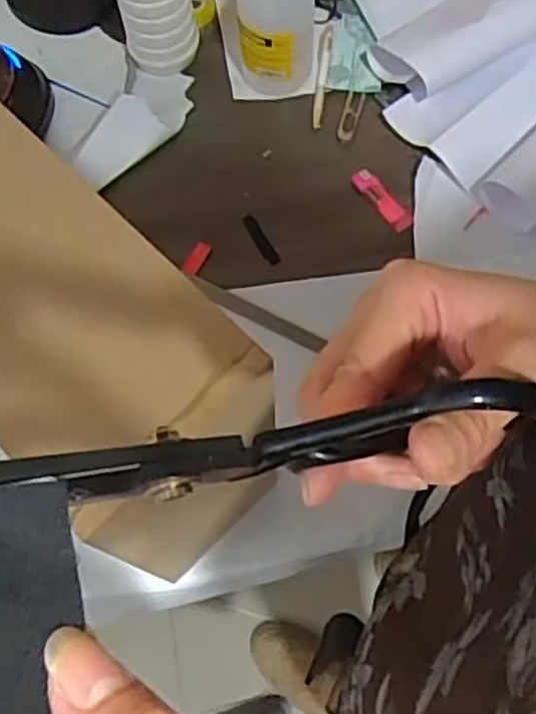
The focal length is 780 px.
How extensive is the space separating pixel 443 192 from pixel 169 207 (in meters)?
0.283

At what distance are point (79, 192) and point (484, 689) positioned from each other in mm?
310

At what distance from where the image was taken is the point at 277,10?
737mm

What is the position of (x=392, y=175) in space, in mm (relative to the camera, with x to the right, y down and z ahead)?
(128, -187, 794)

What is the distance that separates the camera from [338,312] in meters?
0.750

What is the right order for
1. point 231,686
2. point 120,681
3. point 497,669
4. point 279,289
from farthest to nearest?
point 231,686, point 279,289, point 497,669, point 120,681

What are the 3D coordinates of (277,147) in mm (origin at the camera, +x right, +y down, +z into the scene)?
(10, -224, 821)

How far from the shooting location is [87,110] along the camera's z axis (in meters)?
0.843

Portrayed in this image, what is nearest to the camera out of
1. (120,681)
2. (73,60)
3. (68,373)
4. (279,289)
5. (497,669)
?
(120,681)

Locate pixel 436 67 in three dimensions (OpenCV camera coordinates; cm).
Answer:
(17.3, -29.9, 78.9)

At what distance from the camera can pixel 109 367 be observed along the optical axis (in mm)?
388

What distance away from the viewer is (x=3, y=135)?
0.427m

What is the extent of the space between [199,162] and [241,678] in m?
0.866

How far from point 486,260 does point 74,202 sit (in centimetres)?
47.8

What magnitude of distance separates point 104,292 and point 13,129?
11.4cm

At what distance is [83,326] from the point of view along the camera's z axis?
1.297 feet

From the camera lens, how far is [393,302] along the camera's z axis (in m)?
0.271

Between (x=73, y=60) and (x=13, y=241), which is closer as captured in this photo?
(x=13, y=241)

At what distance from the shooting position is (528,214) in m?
0.761

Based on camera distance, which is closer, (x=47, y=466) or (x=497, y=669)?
(x=47, y=466)

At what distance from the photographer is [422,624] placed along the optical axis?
14.16 inches

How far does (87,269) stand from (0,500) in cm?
24.6

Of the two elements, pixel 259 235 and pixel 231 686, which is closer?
pixel 259 235
